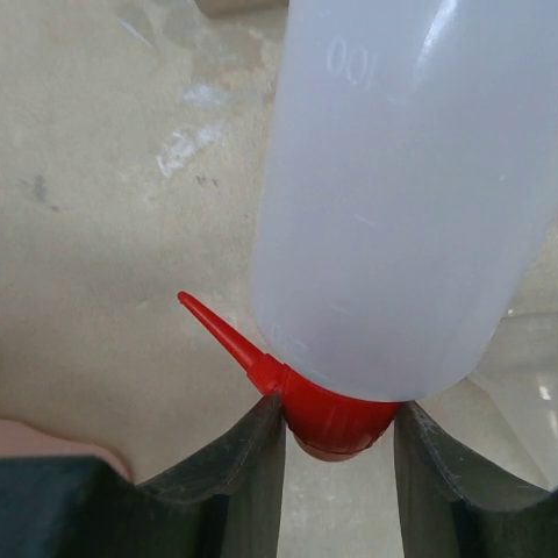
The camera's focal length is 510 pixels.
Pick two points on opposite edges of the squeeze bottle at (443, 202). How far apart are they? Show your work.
True span: about 5.5 cm
Edge pixels: (274, 113), (535, 251)
Span in pixels = sqrt((535 - 274)^2 + (251 - 113)^2) = 295 px
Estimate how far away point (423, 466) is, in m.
0.092
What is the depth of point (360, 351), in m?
0.101
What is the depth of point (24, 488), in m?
0.034
